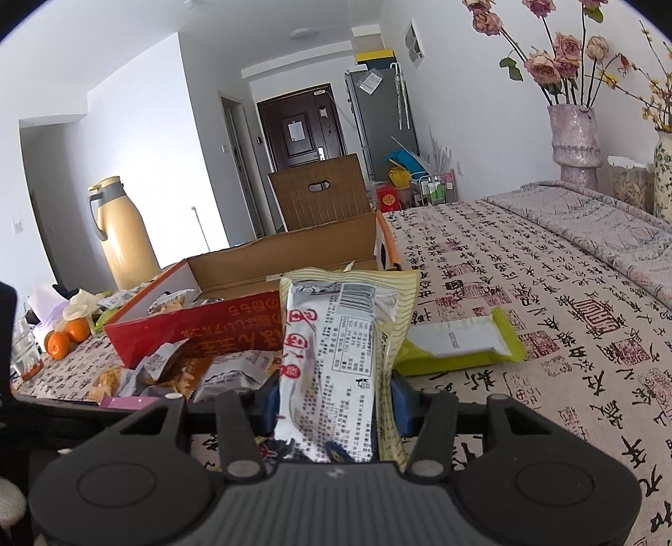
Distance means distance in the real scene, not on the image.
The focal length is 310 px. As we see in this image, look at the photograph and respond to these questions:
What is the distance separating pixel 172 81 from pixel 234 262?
2.965 meters

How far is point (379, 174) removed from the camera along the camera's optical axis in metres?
2.929

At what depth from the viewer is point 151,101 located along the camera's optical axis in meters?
2.169

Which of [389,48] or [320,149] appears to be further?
[320,149]

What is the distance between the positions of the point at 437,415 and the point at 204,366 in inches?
9.85

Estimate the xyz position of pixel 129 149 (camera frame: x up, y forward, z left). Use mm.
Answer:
(1563, 2374, 2107)

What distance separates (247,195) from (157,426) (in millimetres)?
3865

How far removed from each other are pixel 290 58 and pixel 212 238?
3018 millimetres

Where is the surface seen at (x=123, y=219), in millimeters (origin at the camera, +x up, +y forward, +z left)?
(218, 647, 550)

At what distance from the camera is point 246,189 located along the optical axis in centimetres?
356.1

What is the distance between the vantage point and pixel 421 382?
21.6 cm

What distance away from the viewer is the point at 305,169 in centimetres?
125.0

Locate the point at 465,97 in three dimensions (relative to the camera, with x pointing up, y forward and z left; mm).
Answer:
(1089, 1286, -675)

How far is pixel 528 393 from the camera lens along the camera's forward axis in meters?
0.175

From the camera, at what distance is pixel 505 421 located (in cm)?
7.1

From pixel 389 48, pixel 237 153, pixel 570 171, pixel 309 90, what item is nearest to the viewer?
pixel 570 171

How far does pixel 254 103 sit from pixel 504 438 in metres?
5.216

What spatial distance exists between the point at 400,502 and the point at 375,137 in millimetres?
3237

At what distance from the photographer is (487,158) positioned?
1.300 metres

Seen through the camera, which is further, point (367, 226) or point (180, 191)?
point (180, 191)

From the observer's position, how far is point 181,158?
246.7 centimetres

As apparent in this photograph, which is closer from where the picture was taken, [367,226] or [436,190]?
[367,226]

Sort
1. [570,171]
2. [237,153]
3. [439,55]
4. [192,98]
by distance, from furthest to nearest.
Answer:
[237,153], [192,98], [439,55], [570,171]
